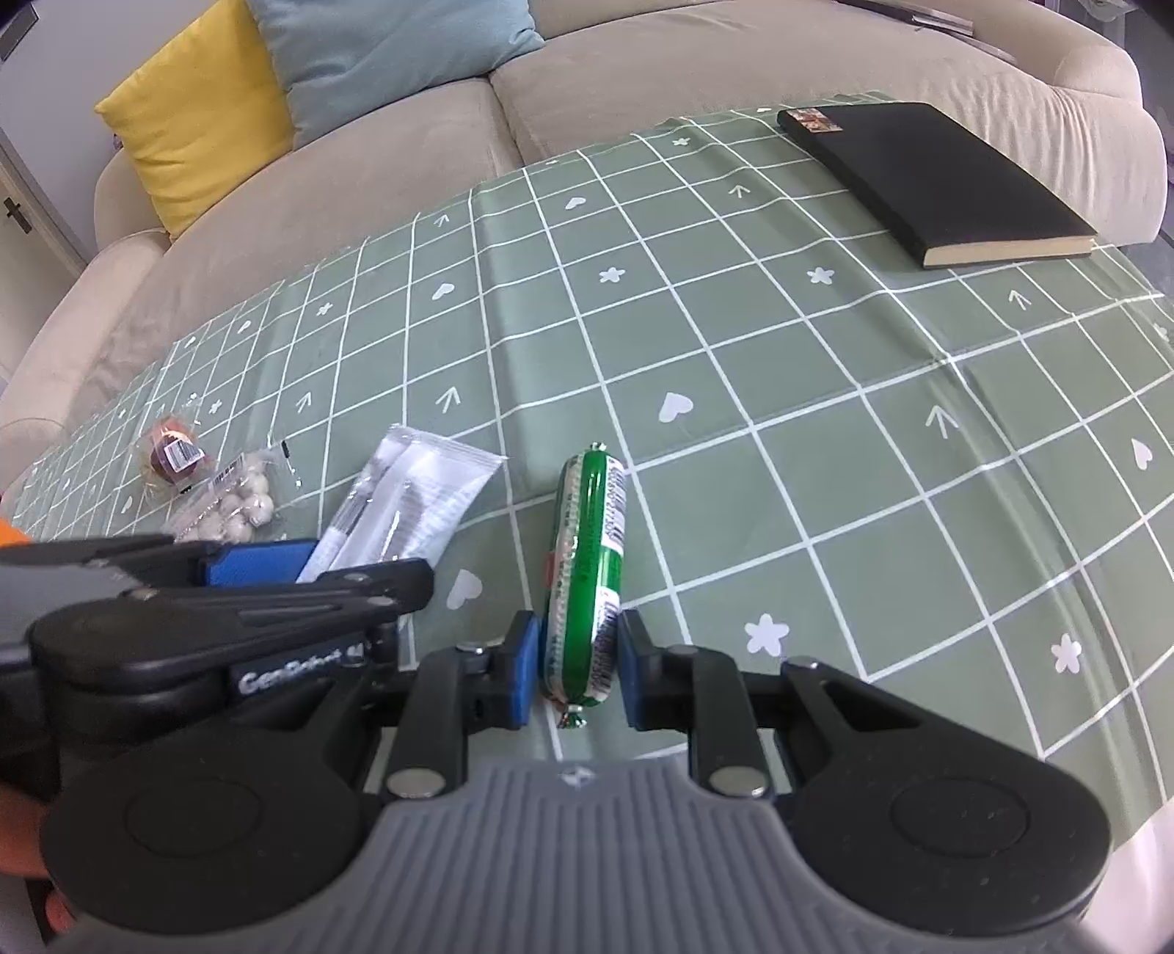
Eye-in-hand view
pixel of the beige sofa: (660, 80)
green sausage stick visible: True.
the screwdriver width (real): Not in frame.
